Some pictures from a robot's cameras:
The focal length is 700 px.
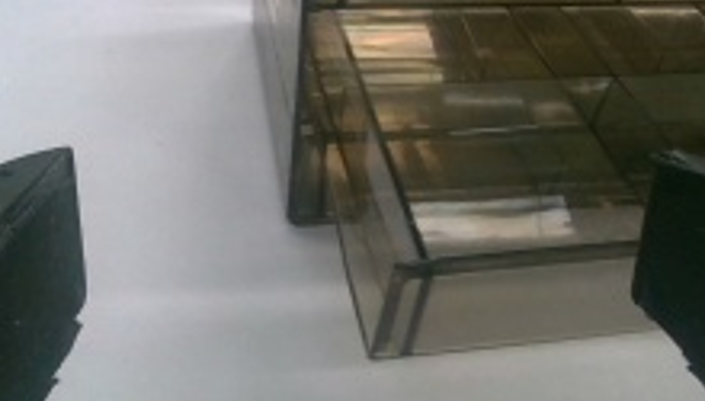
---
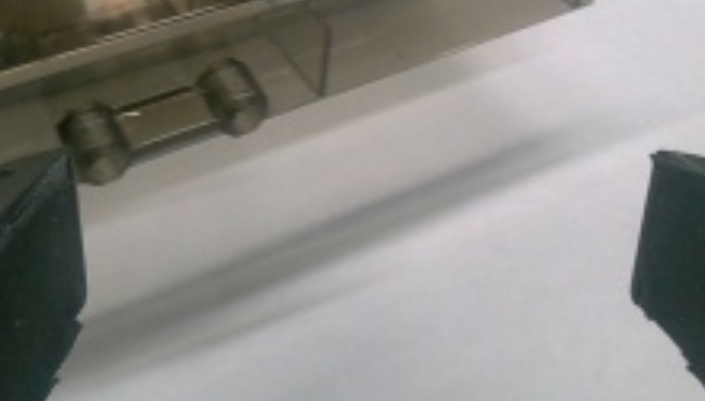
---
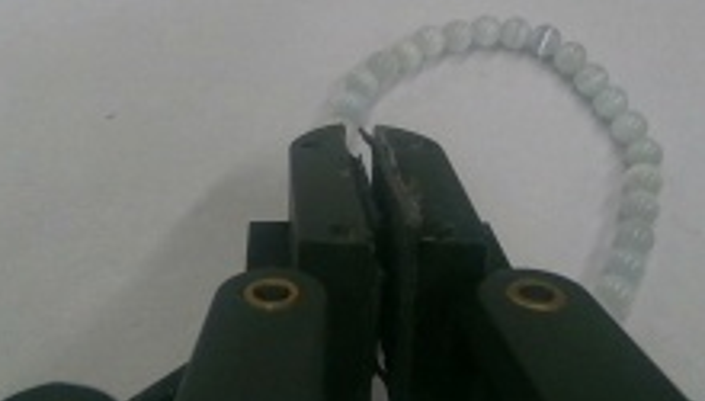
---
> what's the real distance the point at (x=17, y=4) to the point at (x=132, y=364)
I get 2.9 inches.
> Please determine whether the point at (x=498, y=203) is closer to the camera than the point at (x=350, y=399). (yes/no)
No.
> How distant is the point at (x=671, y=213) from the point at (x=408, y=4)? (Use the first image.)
3.7 inches or so.
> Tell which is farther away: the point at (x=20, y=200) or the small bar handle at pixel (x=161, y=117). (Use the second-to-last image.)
The small bar handle at pixel (x=161, y=117) sits farther back.
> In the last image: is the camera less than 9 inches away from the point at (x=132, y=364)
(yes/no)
Yes.
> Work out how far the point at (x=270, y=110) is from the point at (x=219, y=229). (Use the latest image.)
roughly 1.0 inches
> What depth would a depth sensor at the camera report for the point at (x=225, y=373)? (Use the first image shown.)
It's 6.7 inches away.
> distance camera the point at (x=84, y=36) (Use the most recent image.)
4.9 inches or so.
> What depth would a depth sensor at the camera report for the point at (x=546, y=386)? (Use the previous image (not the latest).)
Roughly 5.6 inches from the viewpoint.
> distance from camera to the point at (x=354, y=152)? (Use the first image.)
6.4 inches or so.
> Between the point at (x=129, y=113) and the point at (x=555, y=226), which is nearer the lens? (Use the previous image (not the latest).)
The point at (x=129, y=113).
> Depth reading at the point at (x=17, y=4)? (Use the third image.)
The camera is 4.9 inches from the point at (x=17, y=4).
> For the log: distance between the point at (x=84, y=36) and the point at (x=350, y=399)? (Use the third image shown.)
Close to 3.3 inches.
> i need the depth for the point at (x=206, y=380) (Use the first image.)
Maybe 6.6 inches.
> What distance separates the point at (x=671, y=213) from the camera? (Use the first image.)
Close to 3.8 inches.
